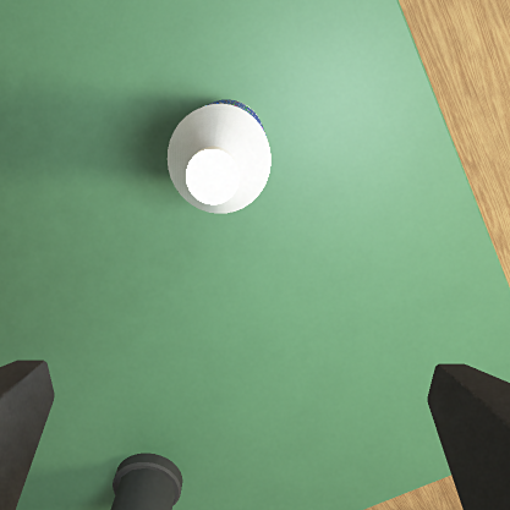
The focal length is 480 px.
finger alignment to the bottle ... 1.4 centimeters left; 0.7 centimeters up
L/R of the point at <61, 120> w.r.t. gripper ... left
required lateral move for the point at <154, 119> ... left
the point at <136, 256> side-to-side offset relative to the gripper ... 11.1 centimeters left
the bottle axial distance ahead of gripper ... 18.9 centimeters
